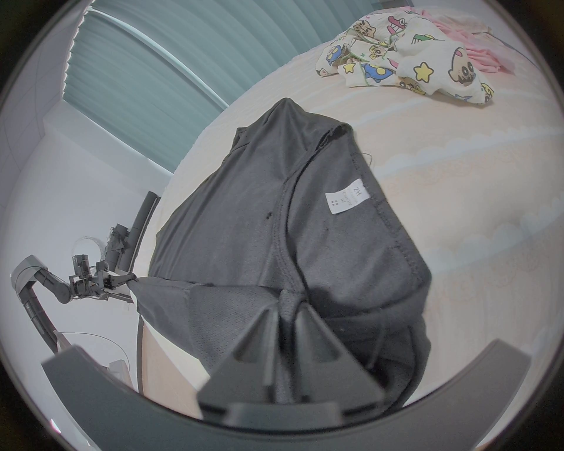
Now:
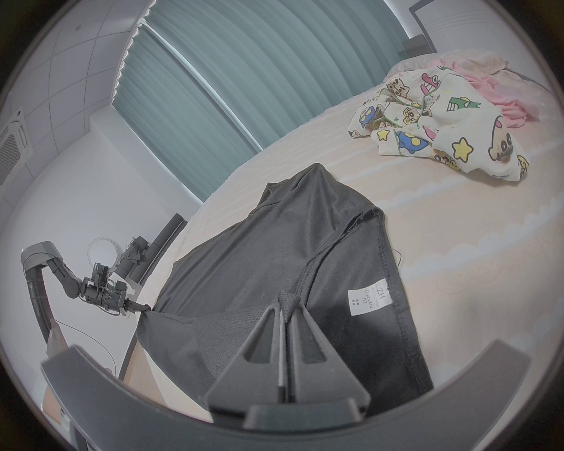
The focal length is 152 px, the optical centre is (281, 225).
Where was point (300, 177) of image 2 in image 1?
[269, 113]
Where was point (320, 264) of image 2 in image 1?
[296, 180]
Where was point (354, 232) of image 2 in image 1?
[326, 148]
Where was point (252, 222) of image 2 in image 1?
[226, 167]
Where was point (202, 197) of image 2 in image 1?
[171, 168]
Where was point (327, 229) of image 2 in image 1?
[300, 152]
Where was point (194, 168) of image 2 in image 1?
[158, 140]
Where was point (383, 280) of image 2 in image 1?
[358, 180]
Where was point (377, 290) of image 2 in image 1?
[354, 189]
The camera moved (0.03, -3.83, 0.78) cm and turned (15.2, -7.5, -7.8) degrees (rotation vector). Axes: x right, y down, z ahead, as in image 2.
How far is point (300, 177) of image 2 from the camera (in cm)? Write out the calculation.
Same point in image 1: (269, 113)
Lens distortion: too large to triangulate
Depth by eye: about 24.3 cm
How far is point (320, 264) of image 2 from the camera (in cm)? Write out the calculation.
Same point in image 1: (296, 180)
Lens distortion: small
With the camera's turn undone = (296, 180) rotated by (-15.2, 7.5, 7.8) degrees = (319, 225)
Disparity in y = 225 - 264 = -39 px
Pixels from centre = 225 - 225 = 0 px
Depth = (focal length * move down - pixels from centre * move ahead) / disparity = (152 * (-3.83) - 0 * 0.78) / (-39) = (-582.16 - 0) / (-39) = -582.16 / (-39) = 14.9 cm
